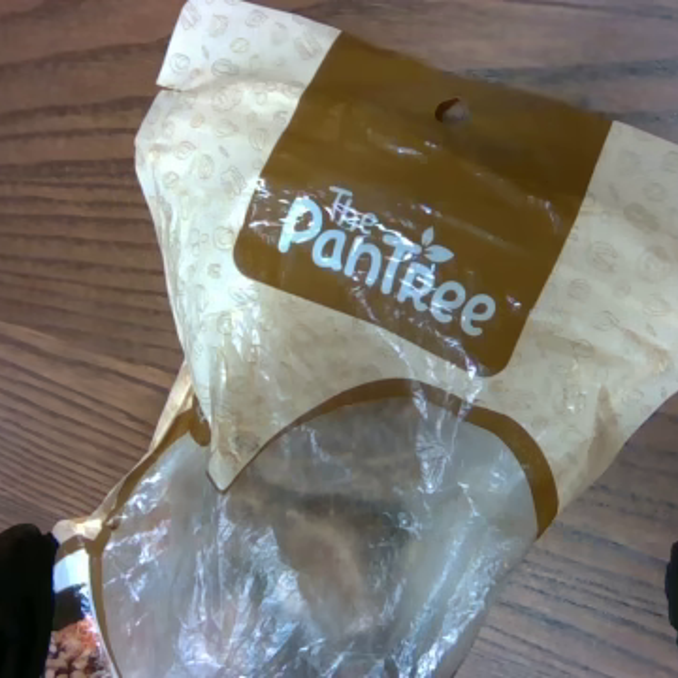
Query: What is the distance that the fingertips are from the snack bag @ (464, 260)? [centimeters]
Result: 7.0 cm
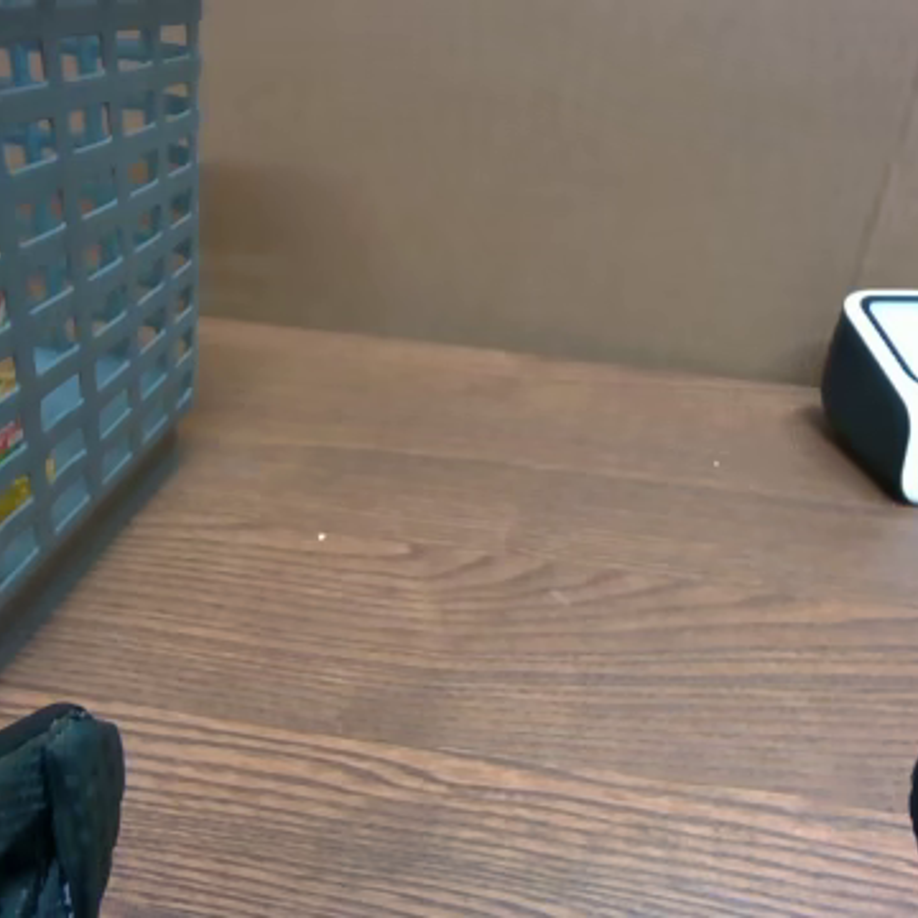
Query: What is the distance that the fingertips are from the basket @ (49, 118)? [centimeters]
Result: 26.2 cm
